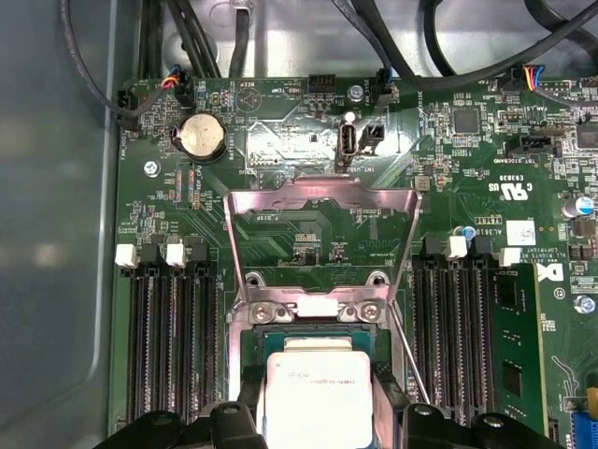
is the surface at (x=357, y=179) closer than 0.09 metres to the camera no
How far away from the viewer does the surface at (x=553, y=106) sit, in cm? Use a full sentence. Along the camera's viewing axis, the surface at (x=553, y=106) is 17.4 centimetres out.
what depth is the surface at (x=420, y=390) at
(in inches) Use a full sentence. The surface at (x=420, y=390) appears at a camera distance of 6.3 inches.
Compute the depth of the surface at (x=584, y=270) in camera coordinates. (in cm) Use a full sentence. In camera coordinates, the surface at (x=584, y=270) has a depth of 16.6 centimetres.
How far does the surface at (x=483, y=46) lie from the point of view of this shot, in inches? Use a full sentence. The surface at (x=483, y=46) sits 7.5 inches from the camera.
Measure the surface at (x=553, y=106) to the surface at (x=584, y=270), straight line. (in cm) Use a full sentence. A string stretched from the surface at (x=553, y=106) to the surface at (x=584, y=270) would measure 7.8 centimetres.
